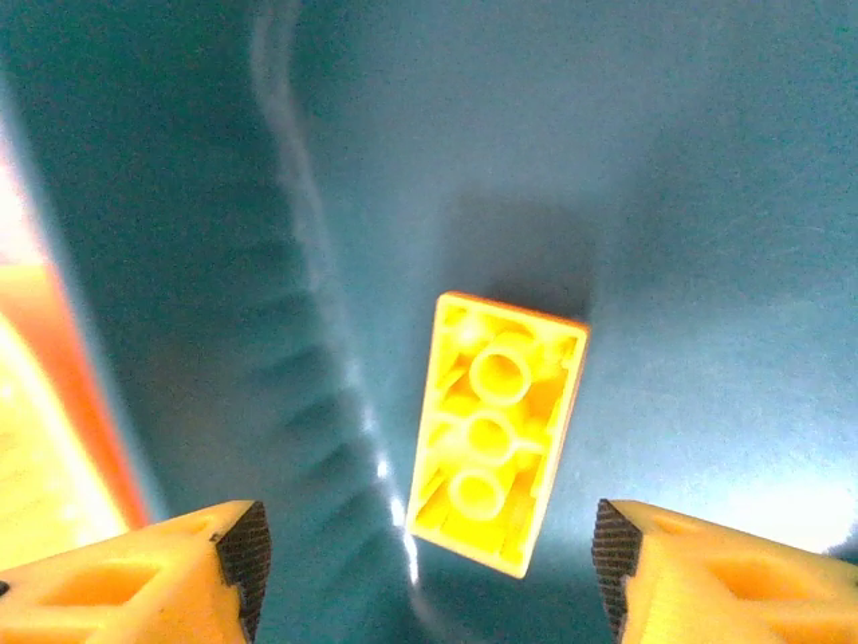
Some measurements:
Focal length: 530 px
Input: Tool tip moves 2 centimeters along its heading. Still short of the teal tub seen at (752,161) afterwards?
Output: Yes.
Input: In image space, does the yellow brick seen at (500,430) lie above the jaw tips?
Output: Yes.
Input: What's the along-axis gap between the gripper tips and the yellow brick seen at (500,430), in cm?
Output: About 3.1 centimeters.
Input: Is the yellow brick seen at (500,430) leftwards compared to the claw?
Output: No.
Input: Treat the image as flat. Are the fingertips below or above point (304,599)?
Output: Above.
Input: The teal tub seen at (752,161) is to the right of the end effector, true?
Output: Yes.
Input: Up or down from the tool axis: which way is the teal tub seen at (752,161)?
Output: Up.
